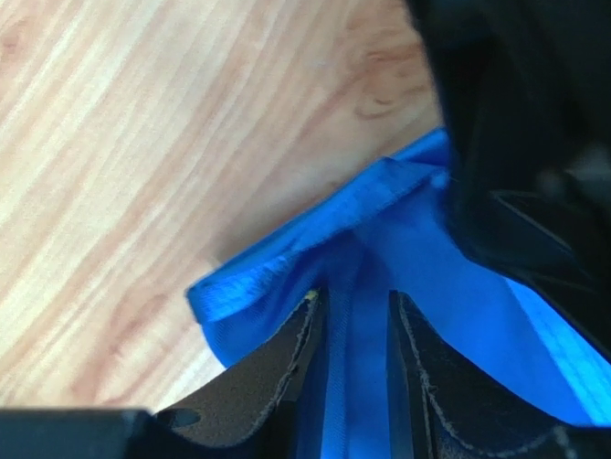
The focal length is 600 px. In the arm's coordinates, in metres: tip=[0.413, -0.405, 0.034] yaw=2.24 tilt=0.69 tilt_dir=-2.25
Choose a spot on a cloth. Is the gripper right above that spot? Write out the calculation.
Cloth: pixel (366, 247)
Where the gripper would land: (366, 292)
Offset right in the picture ~ 0.000 m
Offset up in the picture ~ 0.013 m
Picture right, in the arm's axes = (cos(yaw), sin(yaw)) = (cos(2.24), sin(2.24)) = (-0.620, 0.784)
Picture up, in the arm's axes = (-sin(yaw), cos(yaw)) = (-0.784, -0.620)
Move = offset right * picture right + offset up * picture up = 0.000 * (-0.620, 0.784) + 0.013 * (-0.784, -0.620) = (-0.010, -0.008) m
Goal = tip + move = (0.413, -0.405) + (-0.010, -0.008) = (0.403, -0.413) m
Distance to move = sqrt((-0.010)**2 + (-0.008)**2) = 0.013 m
Lined up (within 0.02 m)? 0.013 < 0.02, so yes
